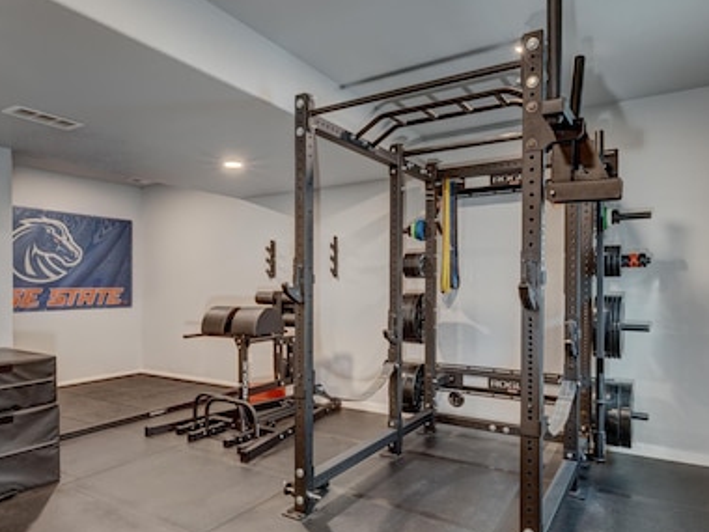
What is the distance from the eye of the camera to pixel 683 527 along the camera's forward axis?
285cm

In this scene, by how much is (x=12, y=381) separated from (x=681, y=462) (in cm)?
470

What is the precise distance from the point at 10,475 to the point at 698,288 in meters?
4.87

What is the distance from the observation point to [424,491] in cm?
320

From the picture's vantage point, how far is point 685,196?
4.03 metres

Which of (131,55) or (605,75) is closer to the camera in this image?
(131,55)

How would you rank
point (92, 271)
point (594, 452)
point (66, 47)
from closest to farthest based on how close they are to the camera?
1. point (66, 47)
2. point (594, 452)
3. point (92, 271)

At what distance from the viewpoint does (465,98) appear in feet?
9.25

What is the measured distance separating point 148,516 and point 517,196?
3.75 m

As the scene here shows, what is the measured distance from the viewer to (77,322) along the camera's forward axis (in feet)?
20.9

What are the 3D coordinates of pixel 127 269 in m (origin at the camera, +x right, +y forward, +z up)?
(-3.27, 7.08, -0.06)

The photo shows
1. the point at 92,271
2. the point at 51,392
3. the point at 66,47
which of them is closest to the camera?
the point at 66,47

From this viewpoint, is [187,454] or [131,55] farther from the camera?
[187,454]

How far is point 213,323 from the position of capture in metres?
4.73

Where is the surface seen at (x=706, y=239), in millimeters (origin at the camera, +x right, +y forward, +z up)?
(2535, 3941, 173)

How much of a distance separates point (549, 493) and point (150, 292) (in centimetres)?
597

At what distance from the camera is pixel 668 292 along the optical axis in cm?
402

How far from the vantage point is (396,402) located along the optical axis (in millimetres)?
3927

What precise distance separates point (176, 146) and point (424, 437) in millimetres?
3205

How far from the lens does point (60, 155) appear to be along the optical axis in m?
4.41

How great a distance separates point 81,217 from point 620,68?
609 centimetres

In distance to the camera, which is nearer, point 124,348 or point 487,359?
point 487,359

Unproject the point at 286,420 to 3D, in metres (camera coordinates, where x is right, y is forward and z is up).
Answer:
(-0.66, 4.72, -1.48)
